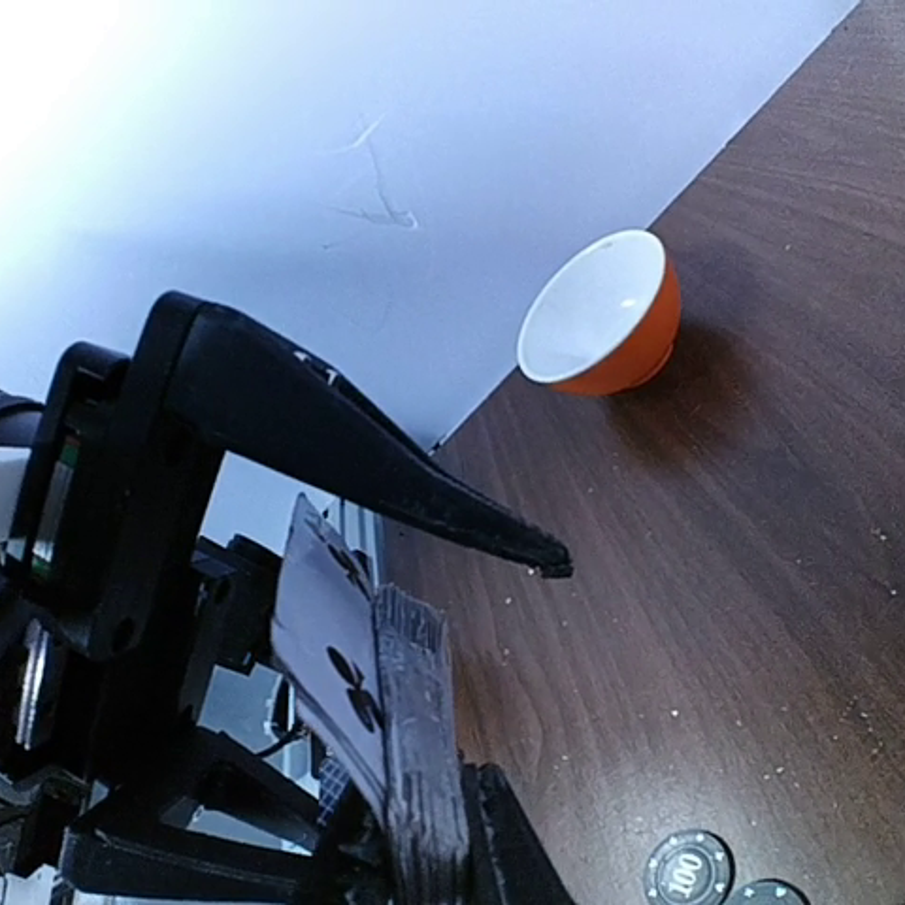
Q1. The gripper should point straight at the chip at column 687, row 872. How far must it move in each in-plane direction? Tell me briefly.
A1. That's 0.102 m right and 0.140 m down.

Q2. Tell me the along-axis distance from the gripper's tips to the chip at column 687, row 872. Tell me briefly.
A2. Roughly 0.052 m.

